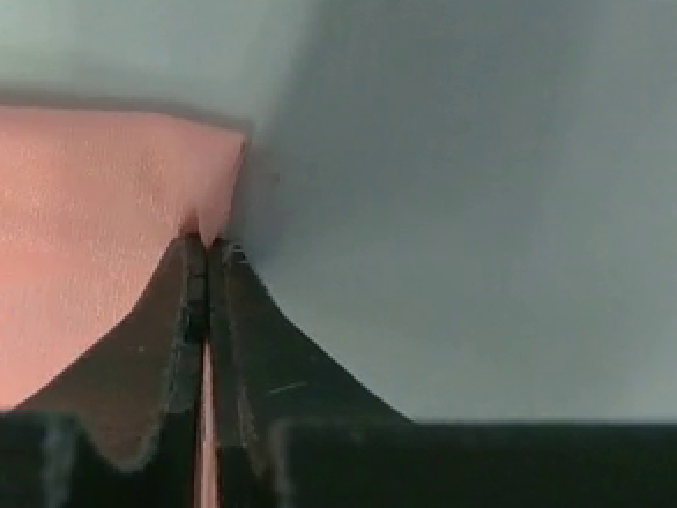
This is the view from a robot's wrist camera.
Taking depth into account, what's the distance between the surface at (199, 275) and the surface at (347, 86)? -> The surface at (199, 275) and the surface at (347, 86) are 3.5 cm apart.
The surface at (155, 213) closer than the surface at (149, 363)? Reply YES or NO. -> NO
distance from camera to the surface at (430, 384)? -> Along the camera's viewing axis, the surface at (430, 384) is 15.4 cm out.
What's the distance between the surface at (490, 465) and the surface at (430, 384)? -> The surface at (490, 465) and the surface at (430, 384) are 12.0 cm apart.
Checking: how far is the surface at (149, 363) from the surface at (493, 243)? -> Straight-line distance, the surface at (149, 363) to the surface at (493, 243): 6.4 cm.
